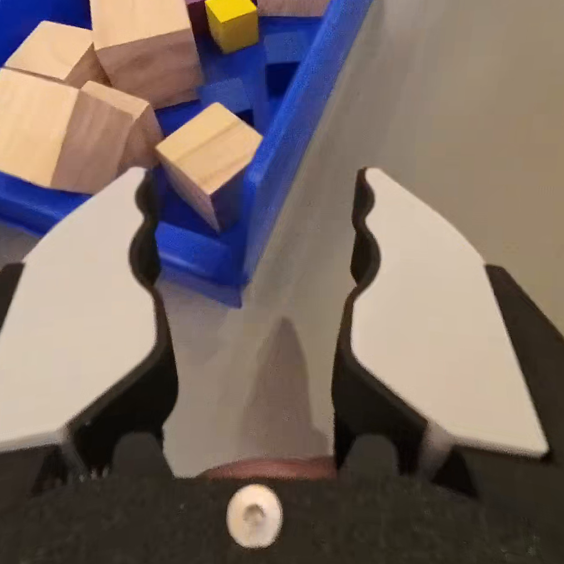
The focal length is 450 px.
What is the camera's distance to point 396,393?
71 mm

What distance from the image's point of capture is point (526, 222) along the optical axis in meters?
0.226

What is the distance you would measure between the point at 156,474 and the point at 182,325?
0.152 metres

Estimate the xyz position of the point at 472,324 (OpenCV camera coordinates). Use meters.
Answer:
(0.033, 0.006, 0.082)

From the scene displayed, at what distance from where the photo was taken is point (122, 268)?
8.8 centimetres

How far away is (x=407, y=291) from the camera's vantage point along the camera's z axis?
0.285ft

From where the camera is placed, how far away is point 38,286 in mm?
83

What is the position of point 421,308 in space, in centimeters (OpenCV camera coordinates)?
(2.5, 0.4, 8.4)

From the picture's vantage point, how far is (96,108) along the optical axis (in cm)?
16.6

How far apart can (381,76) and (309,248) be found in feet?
0.417

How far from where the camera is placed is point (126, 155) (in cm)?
20.2

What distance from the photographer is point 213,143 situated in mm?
198

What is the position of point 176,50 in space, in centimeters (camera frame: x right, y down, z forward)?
(-5.6, -12.3, 21.9)

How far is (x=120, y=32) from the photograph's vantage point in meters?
0.209
